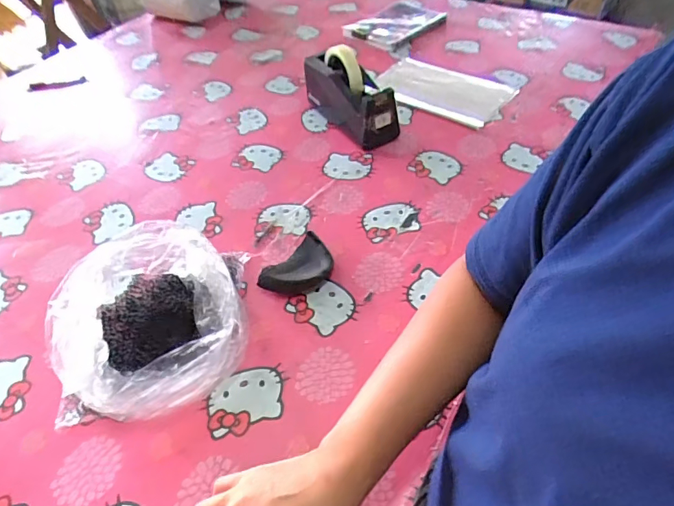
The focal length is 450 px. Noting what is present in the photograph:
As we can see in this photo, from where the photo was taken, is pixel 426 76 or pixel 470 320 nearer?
pixel 470 320

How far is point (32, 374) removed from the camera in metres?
0.531

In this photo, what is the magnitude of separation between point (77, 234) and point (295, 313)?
37.3cm

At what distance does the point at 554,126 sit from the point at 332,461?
70.7 centimetres

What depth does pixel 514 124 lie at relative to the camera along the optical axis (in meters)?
0.794

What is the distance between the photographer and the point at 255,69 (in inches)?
39.81

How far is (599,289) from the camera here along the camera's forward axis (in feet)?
0.712

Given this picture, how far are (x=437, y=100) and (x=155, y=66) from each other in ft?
2.143

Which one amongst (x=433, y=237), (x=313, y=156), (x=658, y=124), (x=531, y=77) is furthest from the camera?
(x=531, y=77)

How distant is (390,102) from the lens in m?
0.719

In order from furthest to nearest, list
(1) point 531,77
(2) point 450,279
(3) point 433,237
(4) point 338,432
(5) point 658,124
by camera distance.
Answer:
(1) point 531,77 → (3) point 433,237 → (2) point 450,279 → (4) point 338,432 → (5) point 658,124

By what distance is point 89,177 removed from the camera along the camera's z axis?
774 millimetres

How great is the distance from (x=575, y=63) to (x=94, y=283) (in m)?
0.956

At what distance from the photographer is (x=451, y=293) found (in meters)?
0.385

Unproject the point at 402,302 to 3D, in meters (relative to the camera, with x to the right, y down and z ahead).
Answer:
(0.082, 0.062, 0.566)

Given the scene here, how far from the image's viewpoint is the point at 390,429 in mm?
332

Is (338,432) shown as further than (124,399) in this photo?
No

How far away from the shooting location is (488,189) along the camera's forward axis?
2.276 feet

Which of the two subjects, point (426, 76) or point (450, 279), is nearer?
point (450, 279)

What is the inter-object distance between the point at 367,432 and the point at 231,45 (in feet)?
3.403

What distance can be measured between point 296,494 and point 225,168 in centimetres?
57.7

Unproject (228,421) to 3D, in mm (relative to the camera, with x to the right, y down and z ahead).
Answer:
(-116, 180, 481)

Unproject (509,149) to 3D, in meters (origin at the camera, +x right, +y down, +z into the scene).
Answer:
(0.286, -0.172, 0.750)
